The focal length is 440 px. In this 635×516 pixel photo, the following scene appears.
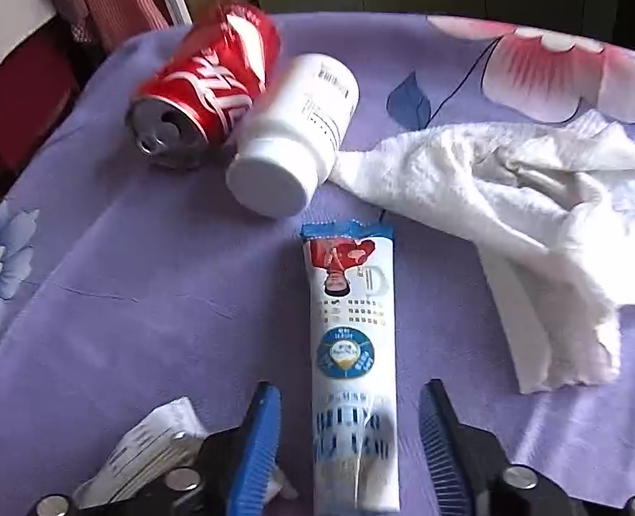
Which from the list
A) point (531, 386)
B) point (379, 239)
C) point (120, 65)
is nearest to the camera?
point (531, 386)

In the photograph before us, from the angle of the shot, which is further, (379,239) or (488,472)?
(379,239)

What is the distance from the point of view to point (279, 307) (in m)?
0.18

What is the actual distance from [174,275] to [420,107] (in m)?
0.17

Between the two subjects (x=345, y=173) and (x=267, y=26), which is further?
(x=267, y=26)

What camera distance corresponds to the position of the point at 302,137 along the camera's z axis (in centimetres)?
18.4

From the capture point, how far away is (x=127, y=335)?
0.19 meters

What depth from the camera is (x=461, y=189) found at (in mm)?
182

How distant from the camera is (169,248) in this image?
0.710 ft

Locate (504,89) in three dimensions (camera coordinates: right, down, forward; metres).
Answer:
(0.113, -0.105, 0.240)

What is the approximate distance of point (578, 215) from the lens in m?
0.15

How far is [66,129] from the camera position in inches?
13.07

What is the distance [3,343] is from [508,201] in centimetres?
27.5

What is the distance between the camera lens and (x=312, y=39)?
29.8 centimetres

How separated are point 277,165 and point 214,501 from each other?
134 mm

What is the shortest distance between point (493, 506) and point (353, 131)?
21.0cm

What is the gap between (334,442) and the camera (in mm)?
117

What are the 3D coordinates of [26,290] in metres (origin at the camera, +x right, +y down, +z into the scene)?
(-0.177, 0.016, 0.225)

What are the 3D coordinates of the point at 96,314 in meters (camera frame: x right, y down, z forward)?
(-0.112, 0.027, 0.201)

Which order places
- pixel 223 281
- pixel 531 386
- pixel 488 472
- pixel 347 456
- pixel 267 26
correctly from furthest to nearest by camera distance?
pixel 267 26 → pixel 223 281 → pixel 531 386 → pixel 347 456 → pixel 488 472

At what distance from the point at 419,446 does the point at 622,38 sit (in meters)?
1.51

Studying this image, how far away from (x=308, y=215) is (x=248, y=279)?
4.2 centimetres

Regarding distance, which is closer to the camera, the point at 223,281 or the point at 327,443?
the point at 327,443
